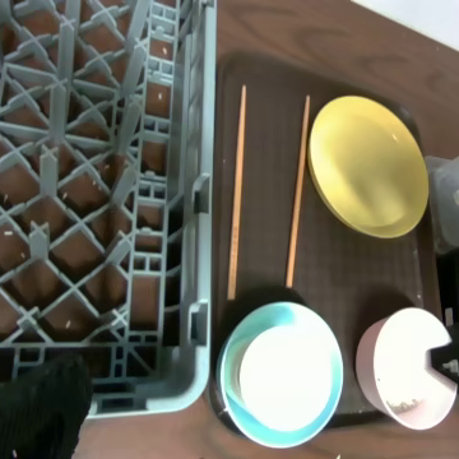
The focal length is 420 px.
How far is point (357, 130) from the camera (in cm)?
52.8
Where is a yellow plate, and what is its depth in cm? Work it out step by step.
Pixel: (366, 163)
Endpoints: (334, 101), (401, 235)
Span in the image = √((401 - 334)² + (235 - 101)²) = 150 px
Real span ≈ 18.2 cm
Depth = focal length × real span / span in the image = 420 × 18.2 / 150 = 51.0 cm
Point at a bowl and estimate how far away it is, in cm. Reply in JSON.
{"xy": [278, 323], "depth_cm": 37.2}
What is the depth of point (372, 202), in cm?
51.2
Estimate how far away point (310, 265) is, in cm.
45.2
